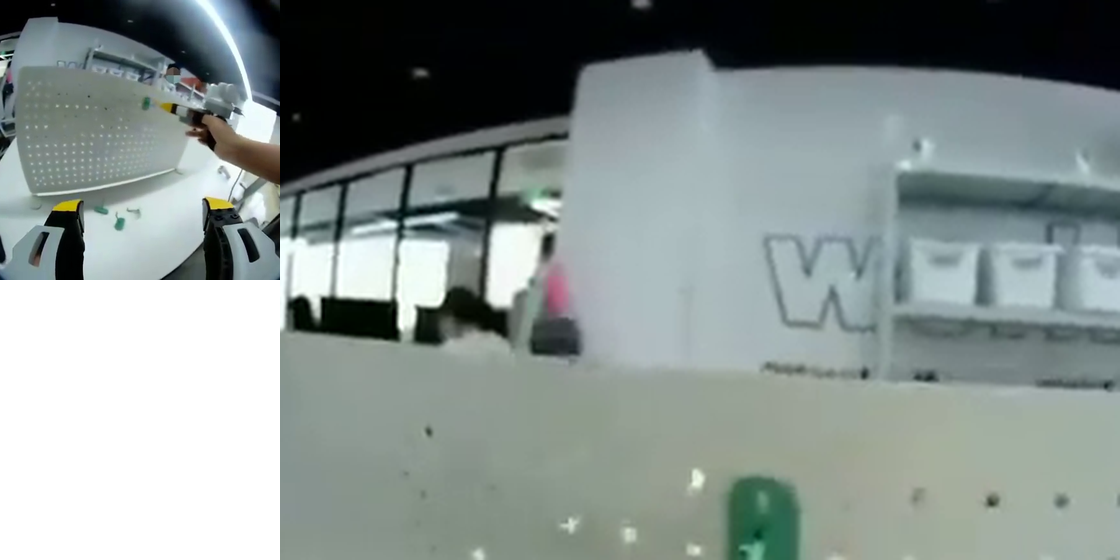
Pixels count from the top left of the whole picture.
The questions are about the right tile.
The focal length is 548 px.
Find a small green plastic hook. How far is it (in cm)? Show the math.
Position in the image: (763, 535)
Endpoints: (726, 535), (799, 535)
Apparent size = 799 - 726 = 73 px
Actual size ≈ 2.6 cm
Depth = focal length × actual size / apparent size = 548 × 2.6 / 73 = 19.5 cm
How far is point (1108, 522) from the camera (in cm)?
16.4
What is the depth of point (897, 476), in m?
0.176
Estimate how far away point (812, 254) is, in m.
2.706
